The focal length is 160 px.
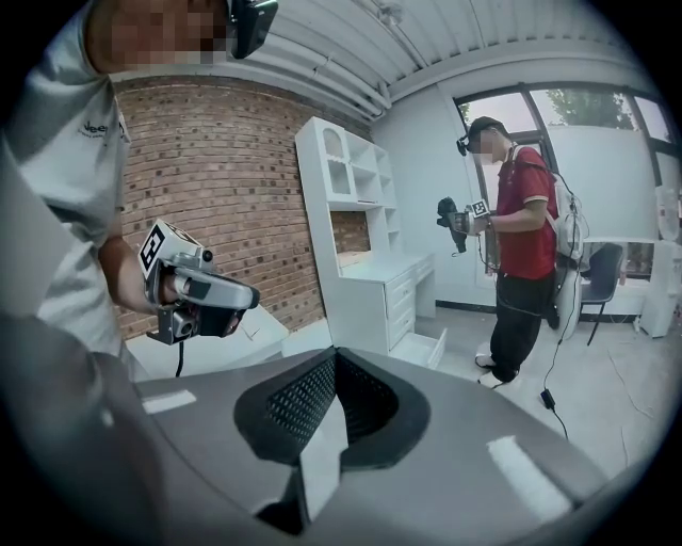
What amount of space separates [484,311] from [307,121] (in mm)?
2728

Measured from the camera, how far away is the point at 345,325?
1.180 meters

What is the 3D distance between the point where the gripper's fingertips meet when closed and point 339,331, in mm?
1246

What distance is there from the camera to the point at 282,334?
50.8 cm

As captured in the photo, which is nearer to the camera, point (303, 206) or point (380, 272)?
point (380, 272)

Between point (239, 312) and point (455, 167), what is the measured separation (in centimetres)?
210.8

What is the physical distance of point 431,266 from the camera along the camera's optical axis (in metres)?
1.376

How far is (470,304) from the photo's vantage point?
5.132 ft

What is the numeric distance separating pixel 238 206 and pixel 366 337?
121.9cm

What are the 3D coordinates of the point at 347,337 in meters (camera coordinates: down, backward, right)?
(0.530, -1.210, 0.060)

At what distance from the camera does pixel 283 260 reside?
1.141m

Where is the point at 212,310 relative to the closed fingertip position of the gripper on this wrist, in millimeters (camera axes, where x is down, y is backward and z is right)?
(4, -81, -172)

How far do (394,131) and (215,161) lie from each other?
1.997 m

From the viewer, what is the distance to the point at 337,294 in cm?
115.4

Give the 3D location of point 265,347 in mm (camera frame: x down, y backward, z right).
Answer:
(245, -456, -236)

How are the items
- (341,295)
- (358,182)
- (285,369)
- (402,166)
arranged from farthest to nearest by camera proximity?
(402,166), (358,182), (341,295), (285,369)

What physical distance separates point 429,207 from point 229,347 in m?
2.071

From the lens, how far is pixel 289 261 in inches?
46.04

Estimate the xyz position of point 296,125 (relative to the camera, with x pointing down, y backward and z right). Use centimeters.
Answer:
(-127.6, -110.9, -38.3)

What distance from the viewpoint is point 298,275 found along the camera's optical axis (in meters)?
1.229

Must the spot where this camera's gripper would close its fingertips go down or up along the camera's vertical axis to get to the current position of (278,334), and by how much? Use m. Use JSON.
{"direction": "down", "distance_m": 0.164}

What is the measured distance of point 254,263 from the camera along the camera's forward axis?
3.258ft

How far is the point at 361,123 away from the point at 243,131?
1614 mm

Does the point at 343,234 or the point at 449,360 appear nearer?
the point at 449,360

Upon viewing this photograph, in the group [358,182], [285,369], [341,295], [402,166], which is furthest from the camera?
[402,166]

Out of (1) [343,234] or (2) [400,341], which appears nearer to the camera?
(2) [400,341]

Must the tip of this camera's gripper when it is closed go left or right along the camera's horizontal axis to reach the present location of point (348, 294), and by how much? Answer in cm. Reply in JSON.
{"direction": "right", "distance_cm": 6.5}
